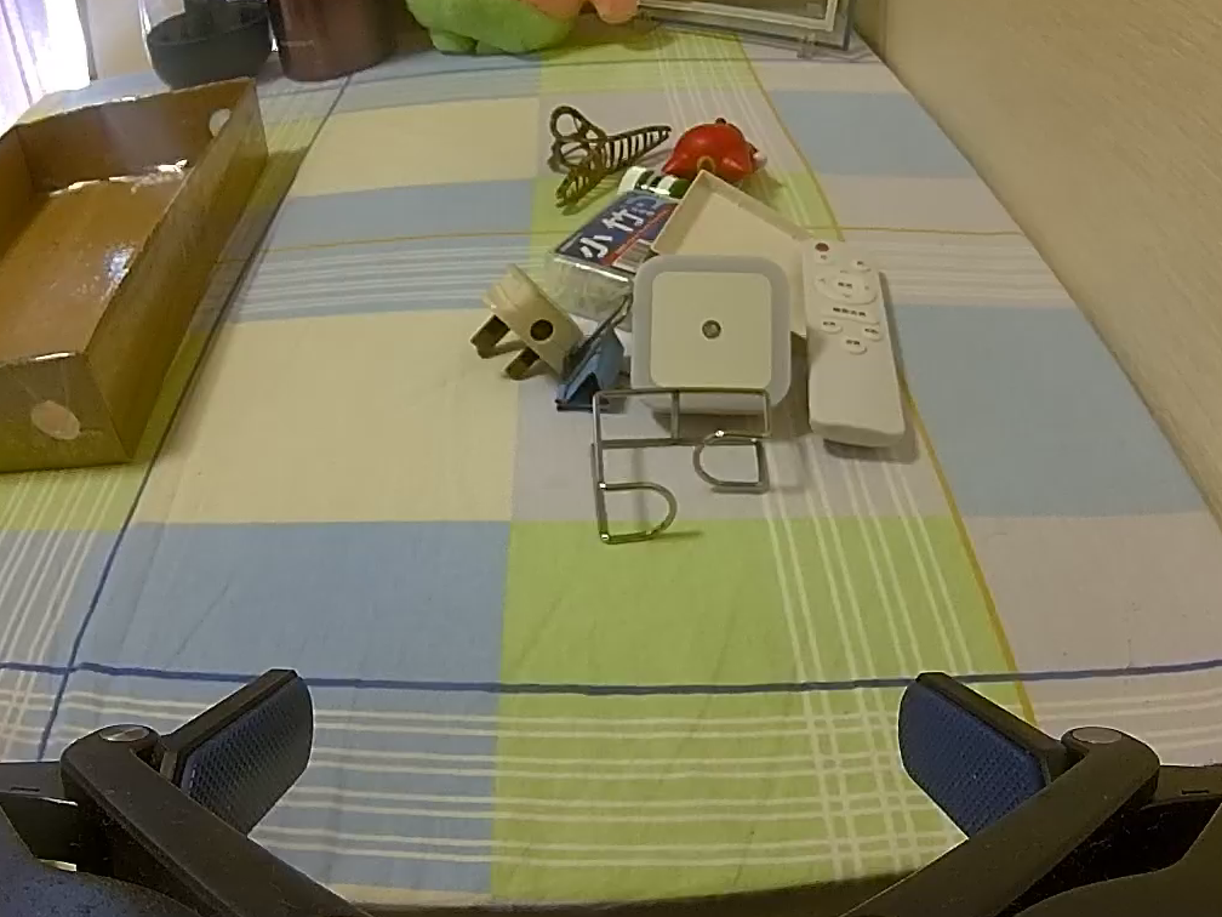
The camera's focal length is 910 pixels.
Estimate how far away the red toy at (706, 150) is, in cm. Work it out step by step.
True size ≈ 4.9 cm
Endpoints: (673, 148), (758, 154)
Size in the image = √((758 − 673)² + (154 − 148)²) = 85 px
Distance from the camera = focal length × true size / size in the image = 910 × 4.9 / 85 = 52.5 cm
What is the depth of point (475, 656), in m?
0.30
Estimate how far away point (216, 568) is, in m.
0.33
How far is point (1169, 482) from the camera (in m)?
0.34
